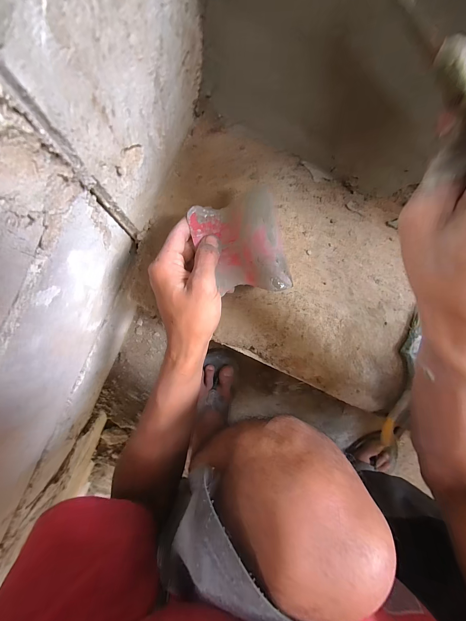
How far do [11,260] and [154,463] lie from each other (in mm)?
264

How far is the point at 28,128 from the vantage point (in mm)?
131

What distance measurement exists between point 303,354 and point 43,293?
1.015 feet

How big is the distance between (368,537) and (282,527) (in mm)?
56

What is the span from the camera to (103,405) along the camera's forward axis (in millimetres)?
569

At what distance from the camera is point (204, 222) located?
10.96 inches

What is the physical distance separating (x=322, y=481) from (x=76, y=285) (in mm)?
274

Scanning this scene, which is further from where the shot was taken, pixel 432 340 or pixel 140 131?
pixel 140 131

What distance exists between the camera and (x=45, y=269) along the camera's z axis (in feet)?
0.65

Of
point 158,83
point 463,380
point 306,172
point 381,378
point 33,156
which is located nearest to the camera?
point 33,156

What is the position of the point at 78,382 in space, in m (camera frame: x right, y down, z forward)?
(-0.233, 0.109, 0.389)

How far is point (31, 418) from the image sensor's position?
11.43 inches

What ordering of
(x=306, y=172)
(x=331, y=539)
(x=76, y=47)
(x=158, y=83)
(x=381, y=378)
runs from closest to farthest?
(x=76, y=47)
(x=331, y=539)
(x=158, y=83)
(x=306, y=172)
(x=381, y=378)

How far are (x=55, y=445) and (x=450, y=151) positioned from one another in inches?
22.45

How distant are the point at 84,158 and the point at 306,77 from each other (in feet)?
0.75

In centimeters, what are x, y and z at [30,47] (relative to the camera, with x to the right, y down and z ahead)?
(-8.3, -10.8, 10.6)

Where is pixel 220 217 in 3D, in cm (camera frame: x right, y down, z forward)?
(-1.4, -10.3, 28.3)

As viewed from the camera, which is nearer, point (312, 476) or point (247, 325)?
point (312, 476)

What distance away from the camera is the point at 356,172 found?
1.106ft

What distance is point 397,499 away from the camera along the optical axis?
40.5 centimetres

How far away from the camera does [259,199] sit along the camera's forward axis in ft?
0.98

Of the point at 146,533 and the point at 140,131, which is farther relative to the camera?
the point at 146,533

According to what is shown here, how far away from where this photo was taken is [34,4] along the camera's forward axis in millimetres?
99
